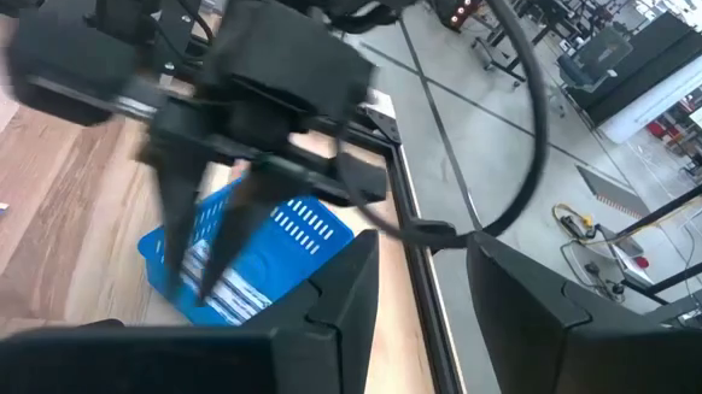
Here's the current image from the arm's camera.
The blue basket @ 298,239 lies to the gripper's left.
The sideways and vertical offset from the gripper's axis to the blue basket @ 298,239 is 0.102m to the left and 0.144m down.
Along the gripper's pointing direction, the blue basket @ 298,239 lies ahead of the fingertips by 0.259m.
